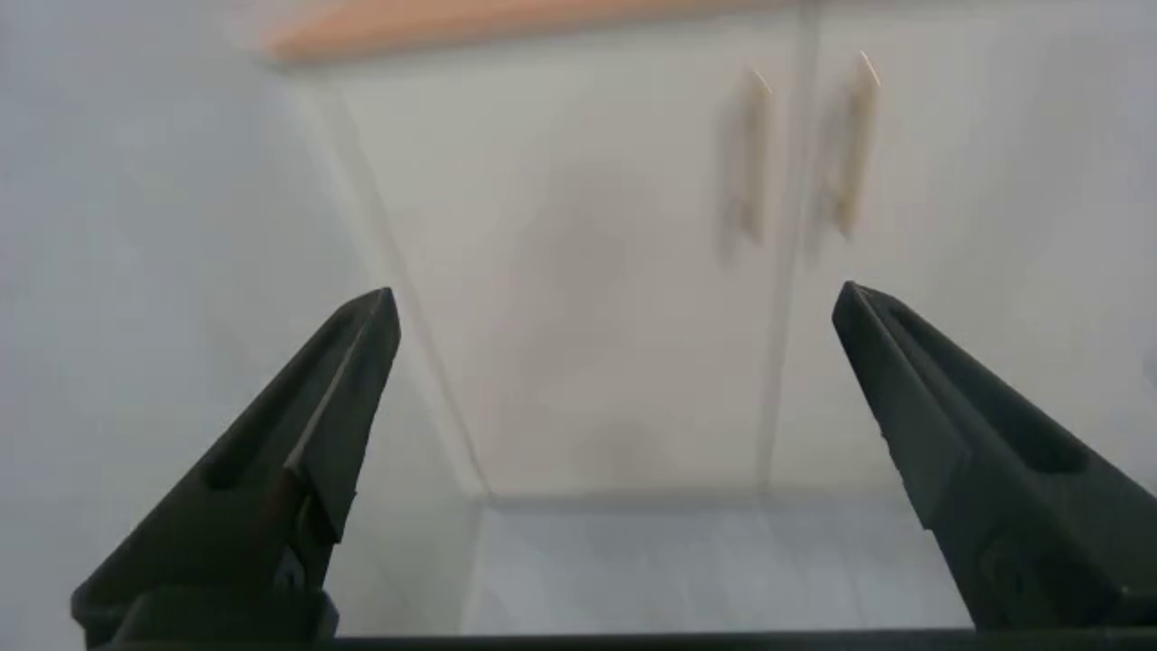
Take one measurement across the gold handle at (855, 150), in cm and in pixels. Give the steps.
True size ~ 15.0 cm
Opposite edges: (843, 231), (870, 62)
Size in the image = sqrt((870 - 843)**2 + (231 - 62)**2) = 171 px
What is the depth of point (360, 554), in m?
0.62
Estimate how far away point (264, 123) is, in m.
0.51
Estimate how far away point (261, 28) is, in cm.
47.3
